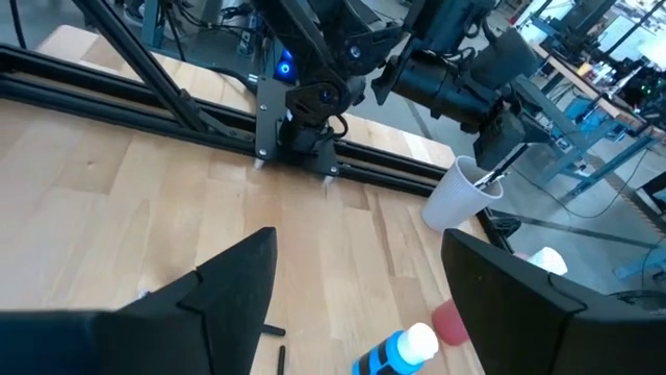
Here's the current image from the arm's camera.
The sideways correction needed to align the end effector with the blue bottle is 4.5 centimeters to the right.
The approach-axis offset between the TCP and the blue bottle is 11.5 centimeters.
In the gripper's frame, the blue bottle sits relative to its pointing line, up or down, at 17.5 centimeters down.
